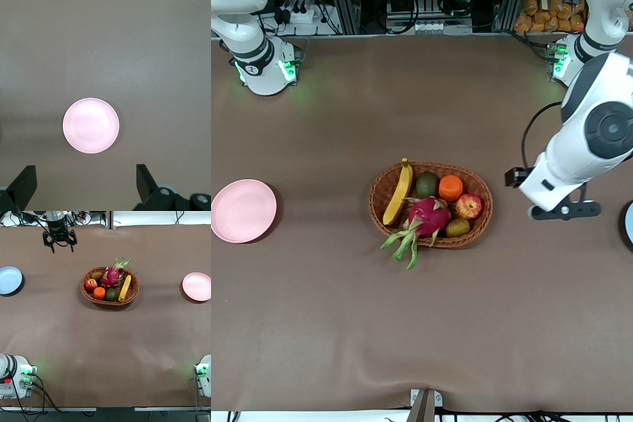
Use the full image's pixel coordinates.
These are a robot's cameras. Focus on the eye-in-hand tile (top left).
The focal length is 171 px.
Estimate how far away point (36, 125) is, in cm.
62.2
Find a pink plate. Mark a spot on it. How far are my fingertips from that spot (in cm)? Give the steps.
Where the fingertips would meet: at (86, 168), depth ≈ 16.4 cm
Pink plate: at (91, 125), depth ≈ 61.1 cm
Ahead = object depth - fingertip depth = 61.1 - 16.4 = 44.7 cm
Right of the fingertips ≈ -1.3 cm
Down from the fingertips ≈ 1.1 cm
Distance = sqrt(ahead^2 + right^2 + down^2) = sqrt(44.7^2 + (-1.3)^2 + 1.1^2) = 44.7 cm
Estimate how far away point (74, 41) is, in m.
0.594
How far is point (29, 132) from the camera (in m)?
0.625
